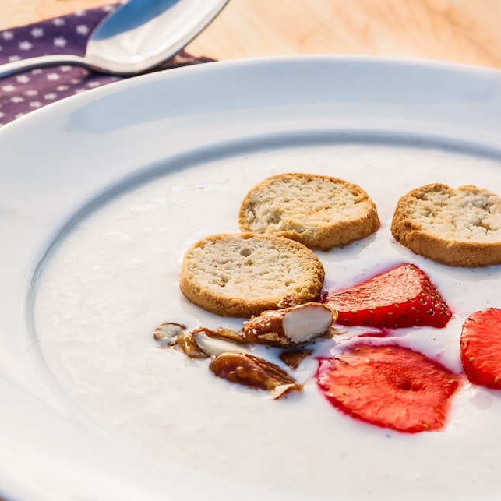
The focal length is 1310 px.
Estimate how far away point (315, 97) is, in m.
0.417
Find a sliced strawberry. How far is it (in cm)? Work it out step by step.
Position in the image: (389, 387)
Opposite edges: (317, 372), (448, 400)
Apparent size = sqrt((448 - 317)^2 + (400 - 372)^2) = 134 px
Actual size: about 3.0 cm
Depth = focal length * actual size / apparent size = 1310 * 3.0 / 134 = 29.3 cm
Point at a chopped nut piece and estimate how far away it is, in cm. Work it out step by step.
Position in the image: (253, 372)
Opposite edges: (212, 361), (301, 387)
Apparent size = sqrt((301 - 212)^2 + (387 - 361)^2) = 93 px
Actual size: about 2.1 cm
Depth = focal length * actual size / apparent size = 1310 * 2.1 / 93 = 29.6 cm
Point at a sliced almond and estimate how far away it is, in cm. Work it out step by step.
Position in the image: (290, 325)
Opposite edges: (244, 333), (335, 316)
Apparent size = sqrt((335 - 244)^2 + (333 - 316)^2) = 93 px
Actual size: about 2.2 cm
Depth = focal length * actual size / apparent size = 1310 * 2.2 / 93 = 31.0 cm
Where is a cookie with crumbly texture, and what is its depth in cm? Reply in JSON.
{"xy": [463, 225], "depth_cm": 35.1}
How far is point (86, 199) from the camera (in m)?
0.364
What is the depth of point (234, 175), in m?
0.381
